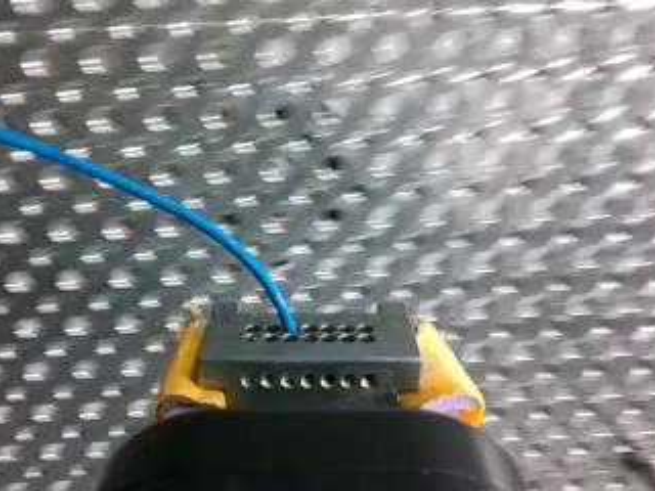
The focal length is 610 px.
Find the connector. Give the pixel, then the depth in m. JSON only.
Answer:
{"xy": [310, 346], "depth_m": 0.113}

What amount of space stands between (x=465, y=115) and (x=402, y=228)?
0.046m

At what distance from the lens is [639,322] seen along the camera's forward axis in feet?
0.838

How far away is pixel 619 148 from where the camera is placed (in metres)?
0.230

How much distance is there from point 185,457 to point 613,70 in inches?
8.09

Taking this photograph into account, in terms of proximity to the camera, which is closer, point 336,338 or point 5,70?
point 336,338

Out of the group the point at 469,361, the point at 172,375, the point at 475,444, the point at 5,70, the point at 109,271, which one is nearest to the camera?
the point at 475,444

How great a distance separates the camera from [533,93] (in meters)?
0.222

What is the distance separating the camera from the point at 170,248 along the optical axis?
0.233 m

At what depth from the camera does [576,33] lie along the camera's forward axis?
0.216 m

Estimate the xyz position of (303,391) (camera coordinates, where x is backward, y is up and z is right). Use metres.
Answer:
(-0.110, -0.026, -0.004)

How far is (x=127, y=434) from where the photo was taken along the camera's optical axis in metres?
0.260

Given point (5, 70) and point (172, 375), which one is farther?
point (5, 70)

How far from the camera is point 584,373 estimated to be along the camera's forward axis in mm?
262

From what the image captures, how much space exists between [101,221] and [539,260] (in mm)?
168

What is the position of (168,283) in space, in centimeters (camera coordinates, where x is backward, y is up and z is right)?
(-23.8, -1.5, -6.2)

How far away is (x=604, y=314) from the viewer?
0.831 feet

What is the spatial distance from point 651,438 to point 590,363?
2.01 inches
